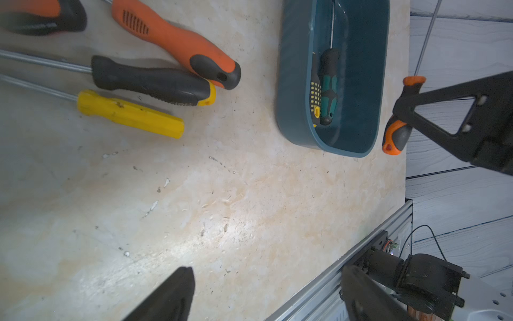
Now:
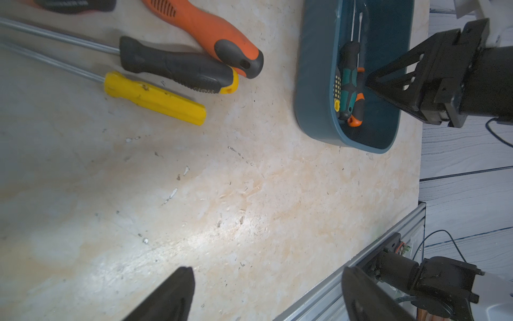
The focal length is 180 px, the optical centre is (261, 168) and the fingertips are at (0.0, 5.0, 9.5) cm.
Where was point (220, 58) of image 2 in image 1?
[196, 71]
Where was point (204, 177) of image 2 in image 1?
[186, 188]
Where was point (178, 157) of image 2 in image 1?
[158, 170]
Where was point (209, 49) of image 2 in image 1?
[185, 63]
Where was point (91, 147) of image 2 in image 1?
[67, 165]
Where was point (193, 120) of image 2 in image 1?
[171, 133]
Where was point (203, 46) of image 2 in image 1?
[179, 61]
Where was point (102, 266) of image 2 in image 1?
[82, 281]
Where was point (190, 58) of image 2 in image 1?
[164, 74]
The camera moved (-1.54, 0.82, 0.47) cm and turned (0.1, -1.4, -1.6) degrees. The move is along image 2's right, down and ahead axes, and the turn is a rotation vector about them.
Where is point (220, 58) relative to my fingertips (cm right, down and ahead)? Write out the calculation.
Same point in image 1: (196, 71)
Lens distortion: small
Without the rotation = (196, 71) rotated by (-0.1, 1.4, 1.6) degrees = (204, 71)
Disparity in x = 204 − 220 = -16 px
Pixels from centre = 204 − 261 = -57 px
Depth = (focal length × move right − pixels from centre × move ahead) ÷ disparity = (180 × (-1.54) − (-57) × 0.47) ÷ (-16) = (-277.2 − (-26.79)) ÷ (-16) = -250.41 ÷ (-16) = 15.7 cm
Right of the camera ≈ -3.6 cm
Down from the camera ≈ -9.1 cm
From the fingertips = (right, down, depth) − fingertips = (-3.6, -9.1, 15.7) − (0.0, 5.0, 9.5) = (-3.6, -14.1, 6.2) cm
Is that point where the fingertips would close? no
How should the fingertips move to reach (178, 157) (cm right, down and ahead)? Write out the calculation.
Same point in image 1: (158, 170)
Lens distortion: small
Without the rotation = (158, 170) rotated by (-0.1, 1.4, 1.6) degrees = (164, 168)
Disparity in x = 164 − 178 = -14 px
Pixels from centre = 164 − 261 = -97 px
Depth = (focal length × move right − pixels from centre × move ahead) ÷ disparity = (180 × (-1.54) − (-97) × 0.47) ÷ (-14) = (-277.2 − (-45.59)) ÷ (-14) = -231.61 ÷ (-14) = 16.5 cm
Right of the camera = (x − centre x) × depth ÷ focal length = (178 − 261) × 16.5 ÷ 180 = -7.6 cm
Down from the camera = (y − centre y) × depth ÷ focal length = (157 − 168) × 16.5 ÷ 180 = -1.0 cm
From the fingertips = (right, down, depth) − fingertips = (-7.6, -1.0, 16.5) − (0.0, 5.0, 9.5) = (-7.6, -6.0, 7.0) cm
Is that point where the fingertips would close? no
